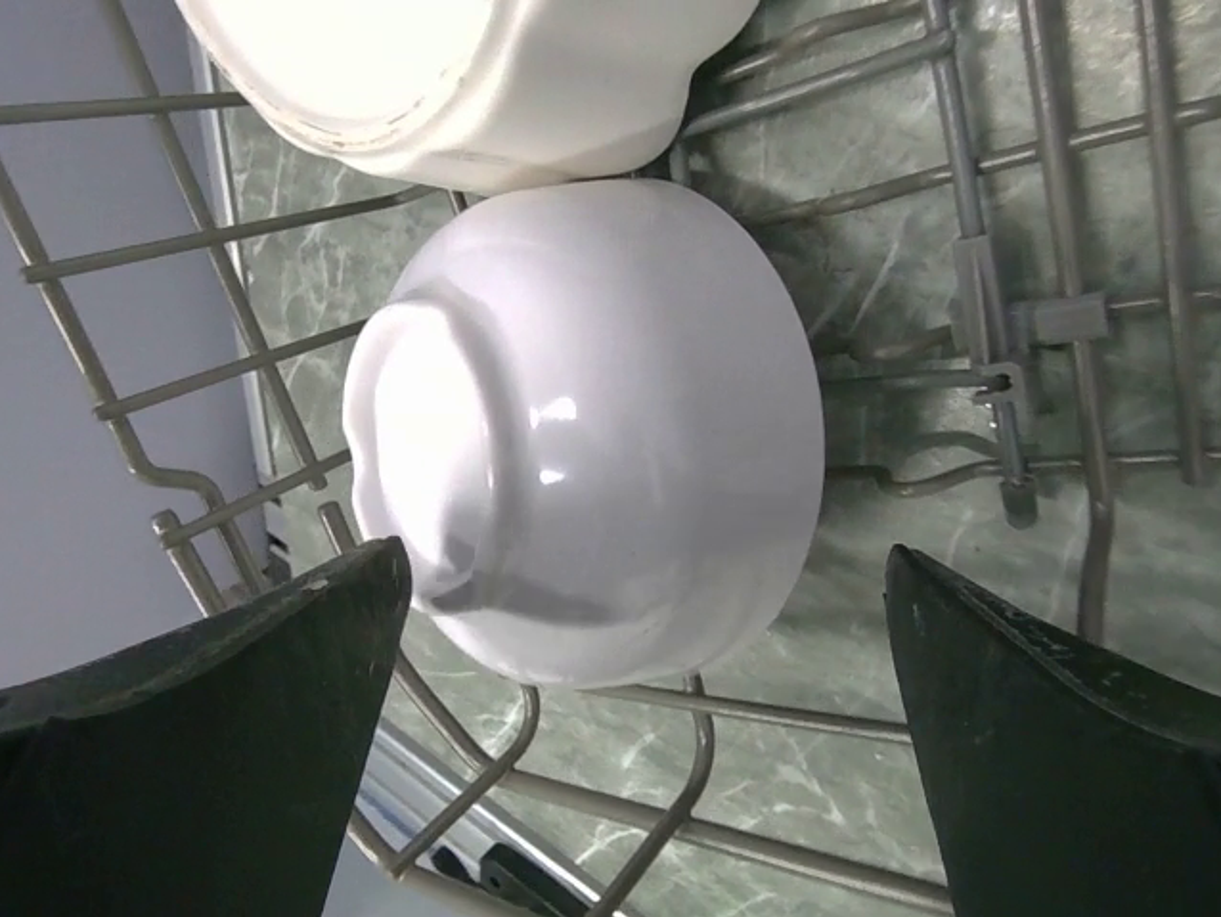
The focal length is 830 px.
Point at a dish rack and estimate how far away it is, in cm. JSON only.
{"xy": [999, 330], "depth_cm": 15.0}
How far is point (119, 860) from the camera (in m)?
0.07
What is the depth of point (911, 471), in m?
0.18
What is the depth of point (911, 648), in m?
0.13
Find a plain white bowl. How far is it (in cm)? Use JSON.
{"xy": [582, 402], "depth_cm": 12.8}
